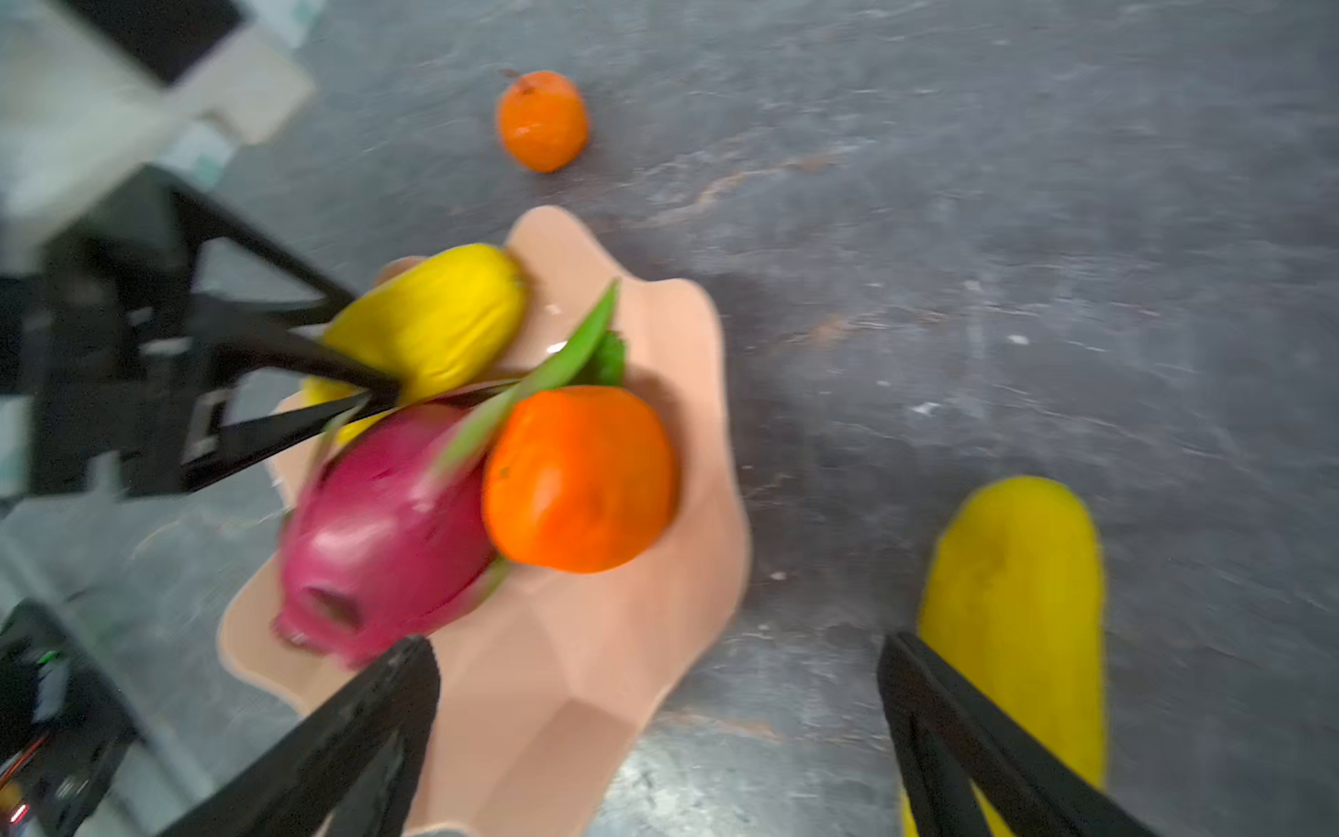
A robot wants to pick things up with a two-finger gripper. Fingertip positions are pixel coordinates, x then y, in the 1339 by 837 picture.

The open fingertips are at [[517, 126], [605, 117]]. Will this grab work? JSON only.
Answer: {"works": true}

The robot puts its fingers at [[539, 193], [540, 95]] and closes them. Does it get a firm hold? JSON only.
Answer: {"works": true}

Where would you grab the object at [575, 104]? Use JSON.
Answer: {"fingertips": [[506, 173], [598, 100]]}

